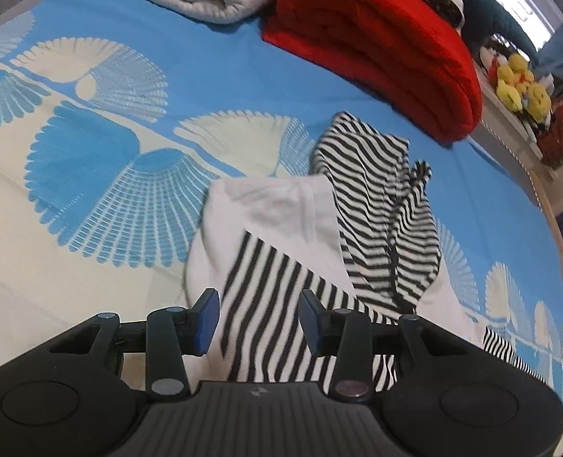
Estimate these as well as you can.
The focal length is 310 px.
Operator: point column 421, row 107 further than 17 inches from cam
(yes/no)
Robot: Yes.
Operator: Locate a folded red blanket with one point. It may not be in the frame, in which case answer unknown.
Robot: column 374, row 37
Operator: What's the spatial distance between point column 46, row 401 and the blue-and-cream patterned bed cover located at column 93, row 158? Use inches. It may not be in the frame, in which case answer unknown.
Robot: 12.0 inches.
